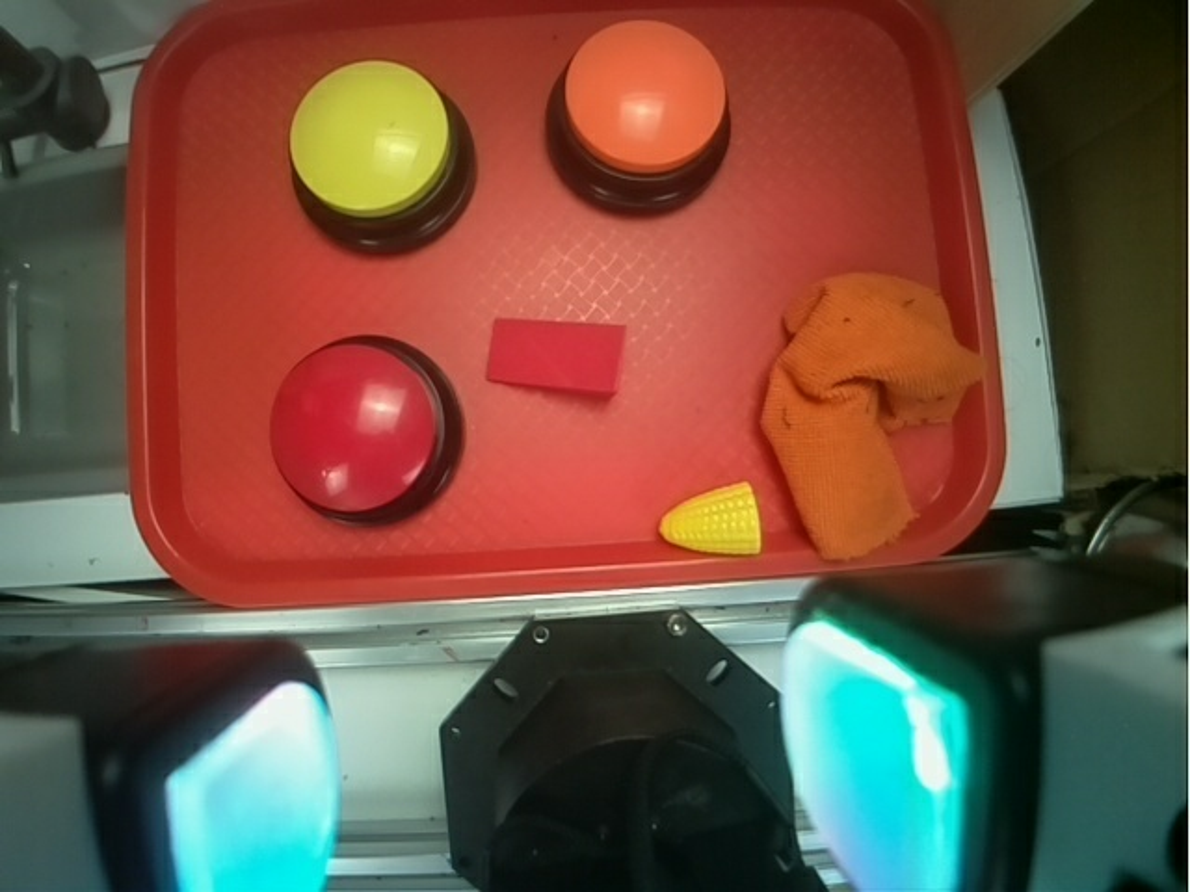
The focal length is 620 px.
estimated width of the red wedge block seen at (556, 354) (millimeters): 32
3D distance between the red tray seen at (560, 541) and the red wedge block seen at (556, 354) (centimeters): 8.8
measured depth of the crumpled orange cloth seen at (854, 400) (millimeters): 269
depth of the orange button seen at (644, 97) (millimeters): 262
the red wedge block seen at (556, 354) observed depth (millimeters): 286
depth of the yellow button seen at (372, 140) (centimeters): 26.3
